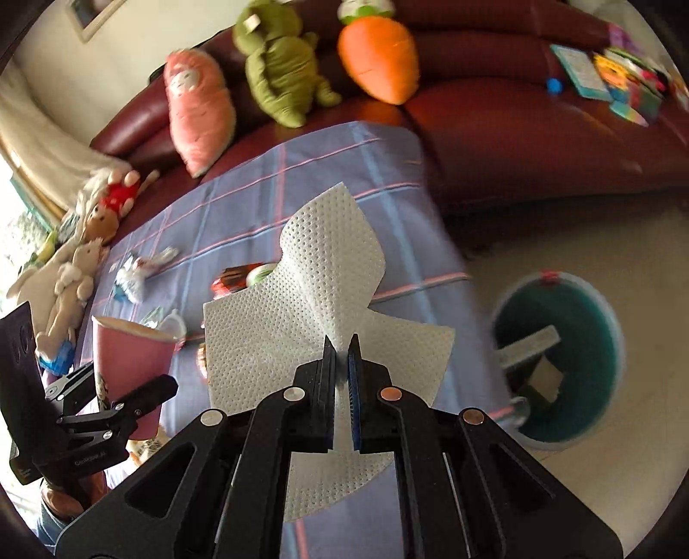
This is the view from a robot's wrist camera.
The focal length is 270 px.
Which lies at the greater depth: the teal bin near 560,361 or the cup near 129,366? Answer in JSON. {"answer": "teal bin"}
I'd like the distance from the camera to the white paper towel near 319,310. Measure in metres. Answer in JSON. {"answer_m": 0.117}
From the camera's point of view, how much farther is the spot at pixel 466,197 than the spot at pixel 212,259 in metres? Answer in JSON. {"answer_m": 0.097}
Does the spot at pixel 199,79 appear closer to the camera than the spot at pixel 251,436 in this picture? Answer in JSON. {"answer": false}
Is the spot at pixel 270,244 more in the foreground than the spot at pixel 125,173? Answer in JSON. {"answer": true}
